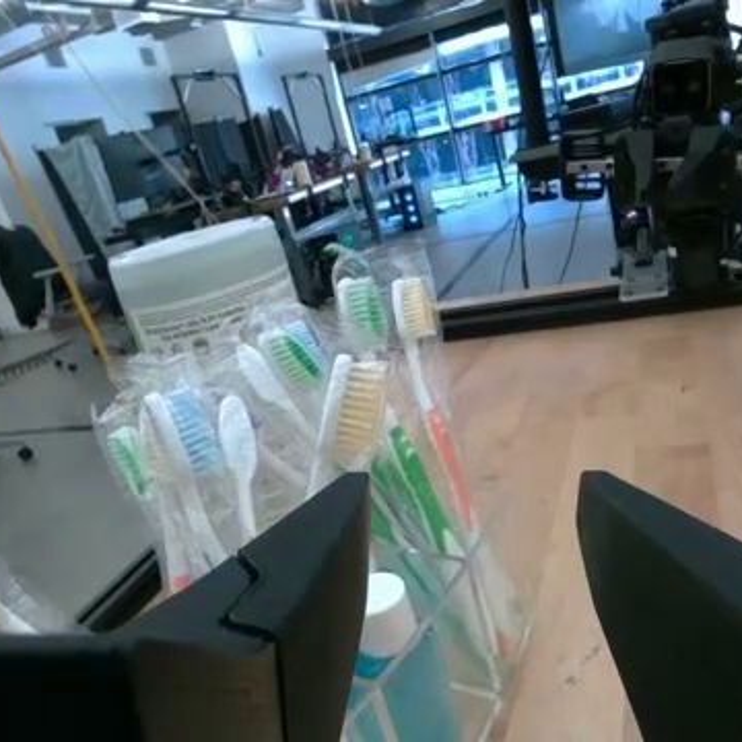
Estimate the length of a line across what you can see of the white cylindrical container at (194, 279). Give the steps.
True size ≈ 9.9 cm
Opposite edges: (126, 314), (284, 262)
Size in the image = √((284 − 126)² + (314 − 262)²) = 166 px
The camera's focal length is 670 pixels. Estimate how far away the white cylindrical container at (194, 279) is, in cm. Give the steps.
Depth = focal length × true size ÷ size in the image = 670 × 9.9 ÷ 166 = 40.0 cm
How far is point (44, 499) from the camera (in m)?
2.960
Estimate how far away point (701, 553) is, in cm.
7.5
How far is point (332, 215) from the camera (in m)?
5.076
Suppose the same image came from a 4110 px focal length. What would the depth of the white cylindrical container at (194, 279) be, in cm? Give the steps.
Depth = focal length × true size ÷ size in the image = 4110 × 9.9 ÷ 166 = 245.1 cm
